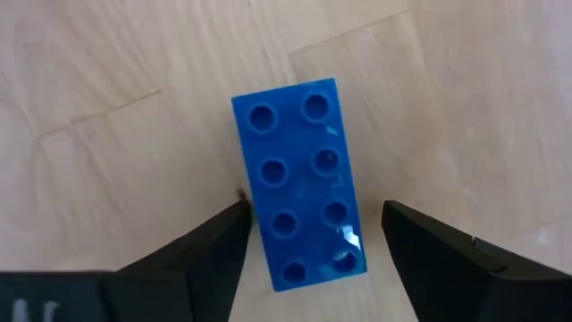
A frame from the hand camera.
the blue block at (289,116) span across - 2.9 centimetres.
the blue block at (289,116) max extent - 5.8 centimetres.
